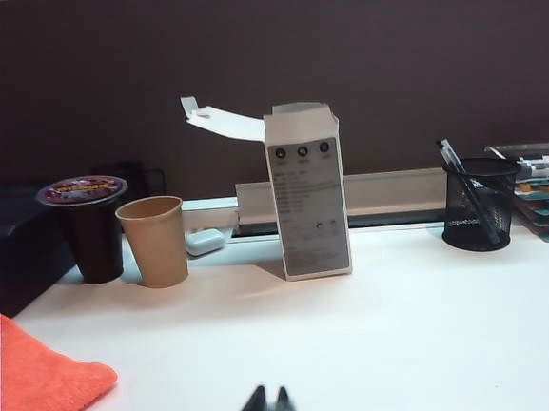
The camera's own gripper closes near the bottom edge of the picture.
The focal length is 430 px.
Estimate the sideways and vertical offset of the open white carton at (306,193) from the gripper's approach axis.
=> Aligning the claw with the open white carton at (306,193) in the gripper's frame takes 0.001 metres left and 0.113 metres down.
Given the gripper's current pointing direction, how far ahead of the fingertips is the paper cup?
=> Only counting the approach direction, the paper cup is forward of the fingertip plane by 0.356 metres.
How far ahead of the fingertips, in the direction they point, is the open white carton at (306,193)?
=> Ignoring sideways offset, the open white carton is ahead of the fingertips along the gripper's pointing direction by 0.363 metres.
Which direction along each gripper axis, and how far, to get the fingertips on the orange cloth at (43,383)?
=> The hand-frame displacement from the fingertips to the orange cloth at (43,383) is 0.216 metres left, 0.207 metres down and 0.185 metres forward.
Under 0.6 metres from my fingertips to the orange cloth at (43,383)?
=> Yes.
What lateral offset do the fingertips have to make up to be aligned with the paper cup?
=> Compared with the fingertips, the paper cup sits off to the side by 0.173 metres left.
